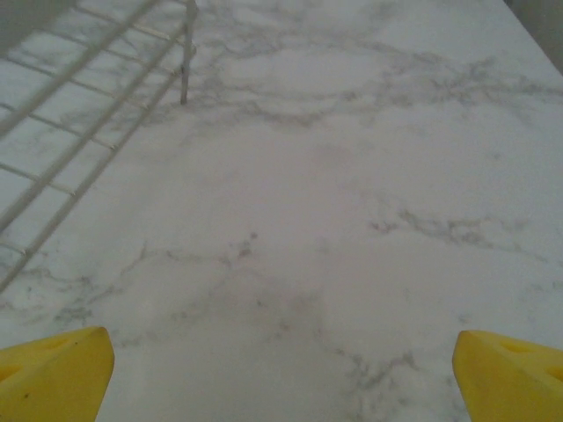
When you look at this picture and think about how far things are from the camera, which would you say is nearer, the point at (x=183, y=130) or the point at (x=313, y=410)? point at (x=313, y=410)
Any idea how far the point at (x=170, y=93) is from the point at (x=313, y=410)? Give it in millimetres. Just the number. 198
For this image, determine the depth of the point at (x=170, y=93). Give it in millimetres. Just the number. 224
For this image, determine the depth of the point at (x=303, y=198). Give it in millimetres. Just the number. 193
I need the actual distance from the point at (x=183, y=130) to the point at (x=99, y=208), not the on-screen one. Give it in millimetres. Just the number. 67
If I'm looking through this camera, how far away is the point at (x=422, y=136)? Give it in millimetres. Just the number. 230
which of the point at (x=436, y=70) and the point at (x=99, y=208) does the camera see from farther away point at (x=436, y=70)
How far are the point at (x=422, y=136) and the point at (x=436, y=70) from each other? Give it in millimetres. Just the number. 79
